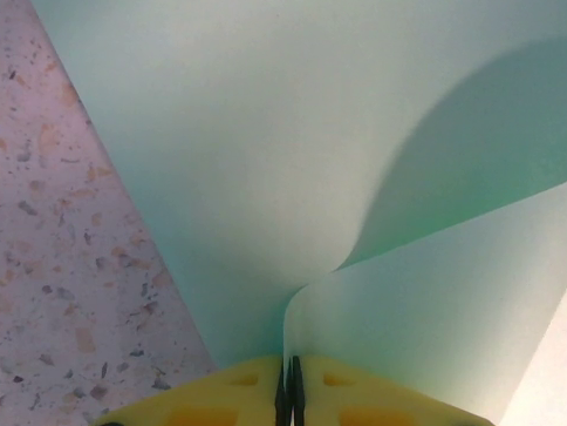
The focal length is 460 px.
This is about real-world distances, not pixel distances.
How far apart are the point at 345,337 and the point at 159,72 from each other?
6.2cm

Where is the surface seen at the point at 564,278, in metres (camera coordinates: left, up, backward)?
(-0.058, -0.014, -0.094)

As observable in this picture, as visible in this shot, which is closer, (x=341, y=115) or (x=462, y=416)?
(x=462, y=416)

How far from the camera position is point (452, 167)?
0.09 m

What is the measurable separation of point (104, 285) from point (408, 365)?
63 mm

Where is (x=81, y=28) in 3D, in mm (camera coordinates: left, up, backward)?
(36, 33, -80)

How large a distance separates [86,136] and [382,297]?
0.07 metres

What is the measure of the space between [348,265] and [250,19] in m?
0.05

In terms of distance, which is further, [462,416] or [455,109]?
[455,109]

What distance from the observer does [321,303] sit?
3.58 inches

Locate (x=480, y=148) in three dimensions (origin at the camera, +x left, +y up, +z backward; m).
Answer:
(-0.038, 0.013, -0.088)

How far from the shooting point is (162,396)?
0.07 m

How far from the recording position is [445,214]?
0.295 ft

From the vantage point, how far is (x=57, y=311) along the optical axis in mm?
89

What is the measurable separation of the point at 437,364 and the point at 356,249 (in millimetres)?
30

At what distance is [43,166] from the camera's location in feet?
0.28

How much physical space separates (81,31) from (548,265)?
0.10m

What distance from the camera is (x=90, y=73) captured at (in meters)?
0.08

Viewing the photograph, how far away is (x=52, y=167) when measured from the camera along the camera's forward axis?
84mm

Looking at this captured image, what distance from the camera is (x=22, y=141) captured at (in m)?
0.08
